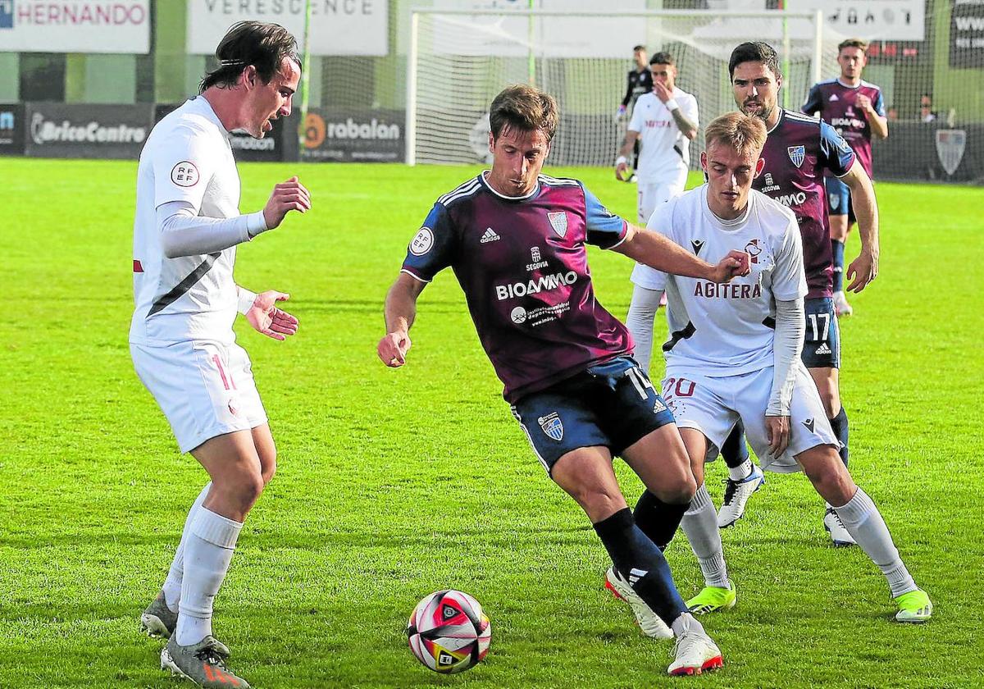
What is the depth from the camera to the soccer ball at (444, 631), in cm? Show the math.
Opposite edges: (406, 631), (491, 631)
Physical size parallel to the image plane ≈ 28.9 cm
Size in the image = 491 - 406 = 85 px
Focal length ≈ 2610 px
Depth = focal length · physical size / size in the image = 2610 · 28.9 / 85 = 887.4 cm
